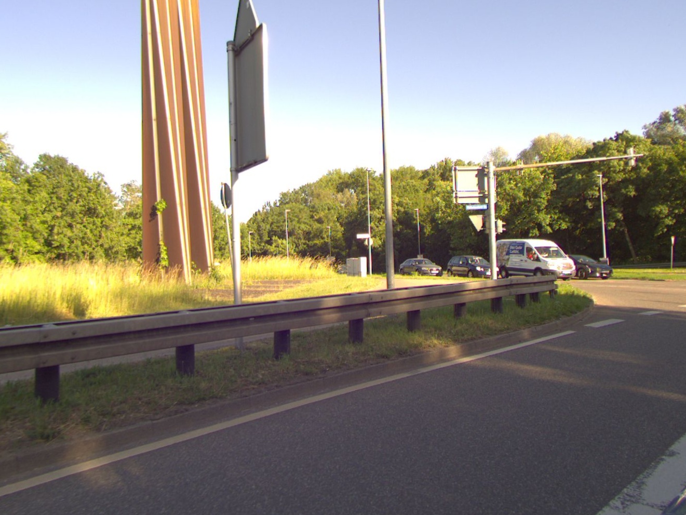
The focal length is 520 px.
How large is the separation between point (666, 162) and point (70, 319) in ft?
177

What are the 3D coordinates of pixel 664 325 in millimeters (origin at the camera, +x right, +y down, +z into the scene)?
(5870, 1193, 10346)

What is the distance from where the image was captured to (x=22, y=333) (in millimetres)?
8175

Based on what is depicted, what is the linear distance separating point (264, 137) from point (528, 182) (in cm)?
5244

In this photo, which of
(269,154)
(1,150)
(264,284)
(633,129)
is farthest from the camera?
(1,150)

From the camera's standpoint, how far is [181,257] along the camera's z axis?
18.1 meters

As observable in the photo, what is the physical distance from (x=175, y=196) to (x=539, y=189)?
45607 mm

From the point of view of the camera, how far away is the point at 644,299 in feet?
50.2

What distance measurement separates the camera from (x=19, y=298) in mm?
9527

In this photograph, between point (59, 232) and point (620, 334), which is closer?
point (620, 334)

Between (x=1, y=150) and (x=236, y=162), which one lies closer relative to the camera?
(x=236, y=162)

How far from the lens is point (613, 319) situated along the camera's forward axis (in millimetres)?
11013

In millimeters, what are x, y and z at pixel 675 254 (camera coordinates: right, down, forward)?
(30682, -305, 52240)

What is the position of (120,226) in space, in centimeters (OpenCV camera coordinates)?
(-2863, -386, 6342)

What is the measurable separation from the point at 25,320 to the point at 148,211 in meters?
9.91

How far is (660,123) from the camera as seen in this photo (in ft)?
222

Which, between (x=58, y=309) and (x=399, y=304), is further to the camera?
(x=58, y=309)

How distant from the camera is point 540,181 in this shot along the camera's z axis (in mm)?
54425

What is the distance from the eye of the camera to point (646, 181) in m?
55.1

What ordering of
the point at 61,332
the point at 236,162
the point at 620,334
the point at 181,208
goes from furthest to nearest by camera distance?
1. the point at 181,208
2. the point at 620,334
3. the point at 61,332
4. the point at 236,162

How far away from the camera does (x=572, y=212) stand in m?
58.3

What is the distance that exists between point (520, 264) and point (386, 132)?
25.7 m

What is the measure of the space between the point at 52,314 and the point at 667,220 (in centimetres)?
5315
